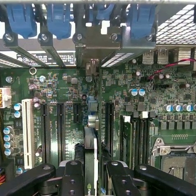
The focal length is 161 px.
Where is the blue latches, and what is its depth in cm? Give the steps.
Pixel: (58, 20)
Opposite edges: (46, 22), (69, 20)
Apparent size = √((69 - 46)² + (22 - 20)²) = 23 px
Actual size ≈ 1.1 cm
Distance from the camera = focal length × actual size / apparent size = 161 × 1.1 / 23 = 7.7 cm
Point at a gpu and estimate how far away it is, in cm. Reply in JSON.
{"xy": [91, 141], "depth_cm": 13.7}
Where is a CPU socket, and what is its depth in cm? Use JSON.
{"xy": [180, 161], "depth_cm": 21.3}
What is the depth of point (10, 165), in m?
0.196
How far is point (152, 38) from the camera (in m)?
0.093
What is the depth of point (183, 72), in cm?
20.5
